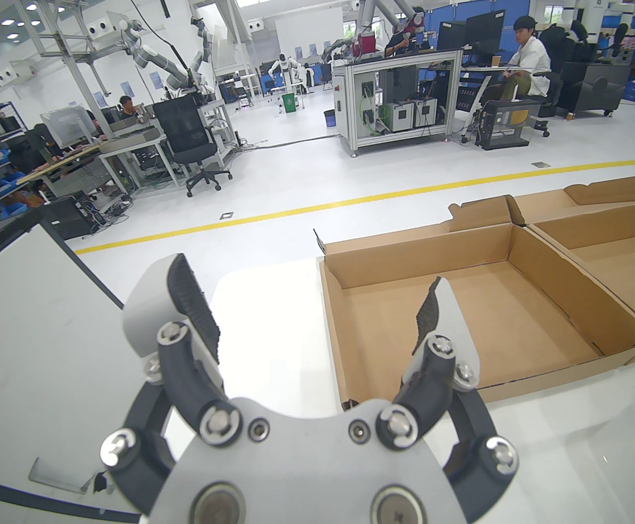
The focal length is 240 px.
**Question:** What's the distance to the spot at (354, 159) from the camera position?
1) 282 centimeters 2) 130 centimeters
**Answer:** 1

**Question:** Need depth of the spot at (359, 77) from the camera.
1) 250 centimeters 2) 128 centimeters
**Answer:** 1

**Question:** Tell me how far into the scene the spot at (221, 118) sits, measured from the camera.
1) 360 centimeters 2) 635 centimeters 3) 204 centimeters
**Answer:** 1

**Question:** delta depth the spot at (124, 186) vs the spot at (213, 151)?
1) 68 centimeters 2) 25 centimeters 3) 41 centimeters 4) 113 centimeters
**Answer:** 1

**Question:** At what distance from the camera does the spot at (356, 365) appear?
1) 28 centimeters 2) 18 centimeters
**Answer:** 1

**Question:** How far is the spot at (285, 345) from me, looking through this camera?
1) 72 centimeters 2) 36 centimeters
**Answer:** 2

